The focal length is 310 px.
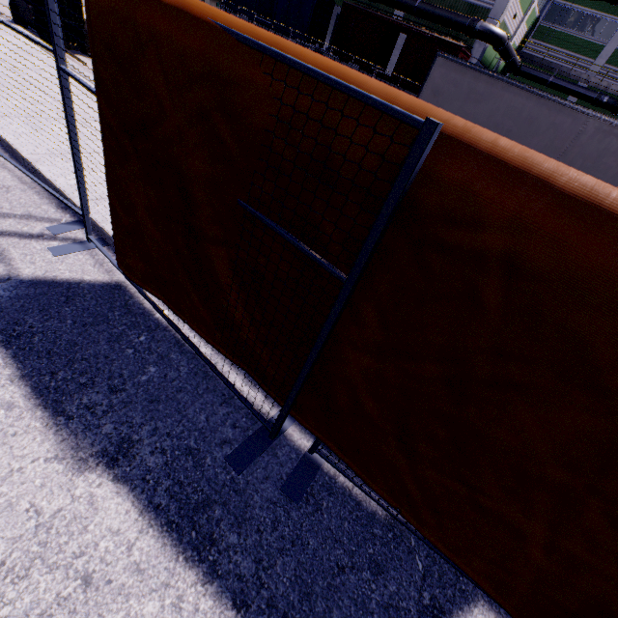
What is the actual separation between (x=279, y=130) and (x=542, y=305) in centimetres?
126

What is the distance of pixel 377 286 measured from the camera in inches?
56.1

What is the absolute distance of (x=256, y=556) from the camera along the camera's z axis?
6.17ft

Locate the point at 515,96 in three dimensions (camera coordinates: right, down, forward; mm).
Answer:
(9617, -9932, 14414)

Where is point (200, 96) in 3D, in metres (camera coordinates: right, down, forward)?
(-0.53, -1.05, 1.52)

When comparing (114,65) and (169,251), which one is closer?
(114,65)

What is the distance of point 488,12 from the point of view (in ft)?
81.0

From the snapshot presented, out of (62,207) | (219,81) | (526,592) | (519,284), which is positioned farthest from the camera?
(62,207)

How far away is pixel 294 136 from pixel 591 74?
5024 centimetres

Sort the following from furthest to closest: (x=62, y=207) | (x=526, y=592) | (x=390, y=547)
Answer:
(x=62, y=207) → (x=390, y=547) → (x=526, y=592)

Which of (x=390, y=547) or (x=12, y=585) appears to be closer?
(x=12, y=585)

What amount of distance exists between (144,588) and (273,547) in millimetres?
718

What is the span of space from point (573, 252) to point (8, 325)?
3.54 metres

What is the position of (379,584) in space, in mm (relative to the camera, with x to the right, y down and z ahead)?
(446, 1758, 1971)

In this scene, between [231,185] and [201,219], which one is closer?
[231,185]

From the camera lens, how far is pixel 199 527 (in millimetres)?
1896

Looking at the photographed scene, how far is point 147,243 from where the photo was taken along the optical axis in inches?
92.7

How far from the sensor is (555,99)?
44.8 feet

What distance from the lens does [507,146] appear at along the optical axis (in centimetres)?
101

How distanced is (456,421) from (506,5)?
118 ft

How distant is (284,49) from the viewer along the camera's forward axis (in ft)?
4.11

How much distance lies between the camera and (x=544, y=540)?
4.83 ft

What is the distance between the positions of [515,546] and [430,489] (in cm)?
45
